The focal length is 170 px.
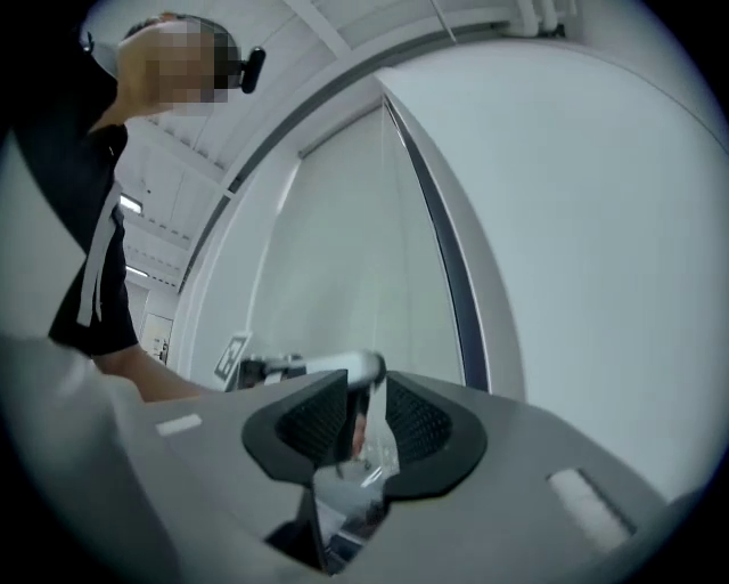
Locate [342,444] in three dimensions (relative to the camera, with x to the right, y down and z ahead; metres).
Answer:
(-0.025, 0.145, 0.128)

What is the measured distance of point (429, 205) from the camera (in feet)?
1.278

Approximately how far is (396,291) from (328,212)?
425 mm

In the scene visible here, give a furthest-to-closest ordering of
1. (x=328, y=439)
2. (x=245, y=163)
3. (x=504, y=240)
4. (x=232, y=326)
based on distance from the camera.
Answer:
(x=245, y=163) > (x=232, y=326) > (x=504, y=240) > (x=328, y=439)

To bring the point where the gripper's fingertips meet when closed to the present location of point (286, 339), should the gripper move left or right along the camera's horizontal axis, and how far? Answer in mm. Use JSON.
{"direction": "left", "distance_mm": 256}

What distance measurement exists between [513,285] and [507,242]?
85 millimetres

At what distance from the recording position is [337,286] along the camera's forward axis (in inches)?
18.02

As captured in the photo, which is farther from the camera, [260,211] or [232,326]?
[260,211]

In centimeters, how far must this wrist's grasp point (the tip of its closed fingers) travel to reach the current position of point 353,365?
1.8

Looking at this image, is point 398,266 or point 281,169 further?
point 281,169

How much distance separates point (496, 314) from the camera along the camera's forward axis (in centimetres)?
25.0

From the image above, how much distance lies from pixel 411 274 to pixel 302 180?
0.906 metres

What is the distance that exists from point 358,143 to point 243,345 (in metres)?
0.953

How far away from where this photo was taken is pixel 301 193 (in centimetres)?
79.6

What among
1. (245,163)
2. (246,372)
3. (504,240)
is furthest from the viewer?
(245,163)

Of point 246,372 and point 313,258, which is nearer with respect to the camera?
point 246,372

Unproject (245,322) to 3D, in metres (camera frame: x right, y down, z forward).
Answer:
(-0.487, 0.128, 0.584)

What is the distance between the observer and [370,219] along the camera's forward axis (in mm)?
474

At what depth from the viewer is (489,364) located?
0.764 feet

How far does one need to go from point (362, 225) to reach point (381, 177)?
199mm

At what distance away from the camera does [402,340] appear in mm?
329

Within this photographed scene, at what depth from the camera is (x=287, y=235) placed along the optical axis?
70.6 centimetres

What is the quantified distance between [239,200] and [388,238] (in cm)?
177.5

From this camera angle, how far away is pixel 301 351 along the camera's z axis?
17.97 inches

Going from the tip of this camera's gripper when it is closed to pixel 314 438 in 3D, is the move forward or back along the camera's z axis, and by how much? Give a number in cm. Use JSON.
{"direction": "back", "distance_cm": 3.6}

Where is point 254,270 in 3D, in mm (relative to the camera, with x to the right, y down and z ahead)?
(-497, -82, 661)

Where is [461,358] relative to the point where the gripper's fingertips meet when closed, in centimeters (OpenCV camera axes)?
(16.7, 6.6, 15.6)
